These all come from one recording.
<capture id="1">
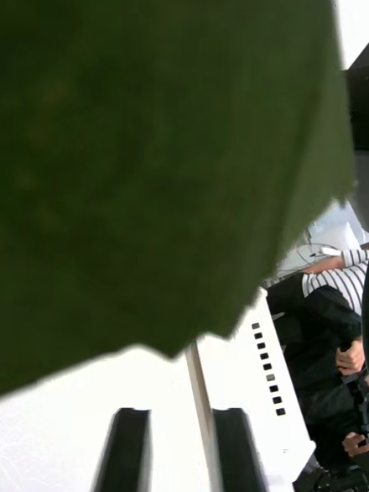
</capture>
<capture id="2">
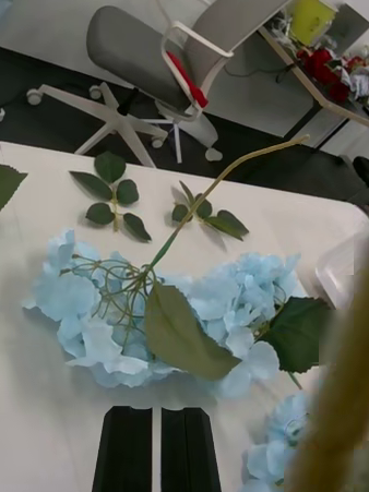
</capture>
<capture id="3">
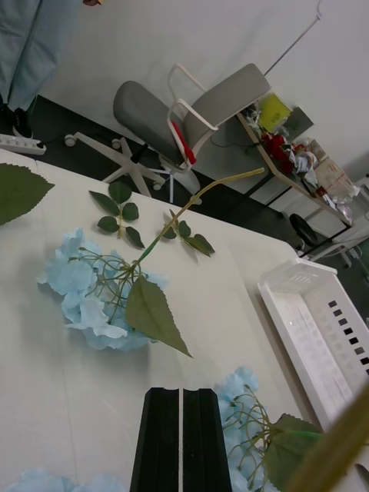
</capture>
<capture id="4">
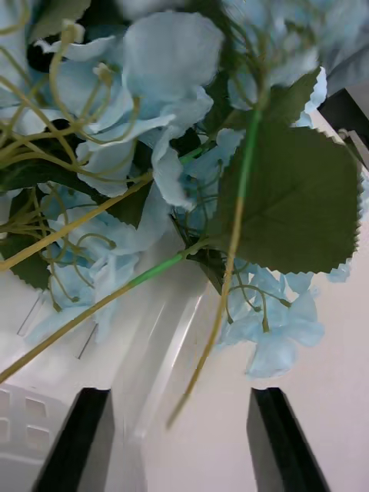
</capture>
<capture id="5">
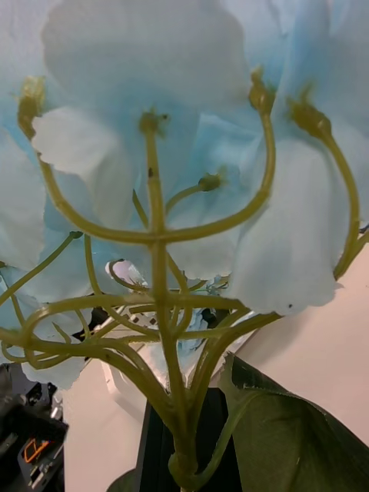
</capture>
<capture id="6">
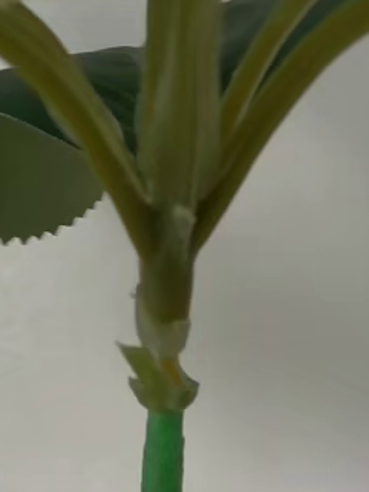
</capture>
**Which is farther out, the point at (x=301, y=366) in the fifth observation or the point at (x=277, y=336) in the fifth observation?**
The point at (x=277, y=336) in the fifth observation

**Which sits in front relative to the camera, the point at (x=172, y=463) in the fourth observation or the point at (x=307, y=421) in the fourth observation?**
The point at (x=172, y=463) in the fourth observation

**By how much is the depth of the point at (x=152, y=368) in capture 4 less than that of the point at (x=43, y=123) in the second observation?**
148.3 cm

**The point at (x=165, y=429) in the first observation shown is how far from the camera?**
45.3 cm

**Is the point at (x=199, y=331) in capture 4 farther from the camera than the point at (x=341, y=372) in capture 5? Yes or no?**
No

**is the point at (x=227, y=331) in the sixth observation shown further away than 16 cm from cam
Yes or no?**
Yes

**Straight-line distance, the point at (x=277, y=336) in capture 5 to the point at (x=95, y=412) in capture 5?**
45.0 cm

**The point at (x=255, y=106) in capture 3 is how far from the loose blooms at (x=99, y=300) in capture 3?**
234.4 cm

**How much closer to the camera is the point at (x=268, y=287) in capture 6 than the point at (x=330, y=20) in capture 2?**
199.2 cm

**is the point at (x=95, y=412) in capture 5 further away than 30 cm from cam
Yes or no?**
Yes

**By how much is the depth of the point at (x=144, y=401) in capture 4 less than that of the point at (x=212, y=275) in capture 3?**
35.7 cm

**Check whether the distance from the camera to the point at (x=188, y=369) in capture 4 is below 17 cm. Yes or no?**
No

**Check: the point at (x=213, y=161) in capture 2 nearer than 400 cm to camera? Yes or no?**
Yes

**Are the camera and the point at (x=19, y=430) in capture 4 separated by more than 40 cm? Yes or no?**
No

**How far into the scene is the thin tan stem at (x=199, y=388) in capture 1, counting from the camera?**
58.2 cm

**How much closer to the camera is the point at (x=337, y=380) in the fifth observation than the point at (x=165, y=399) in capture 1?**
7.8 cm

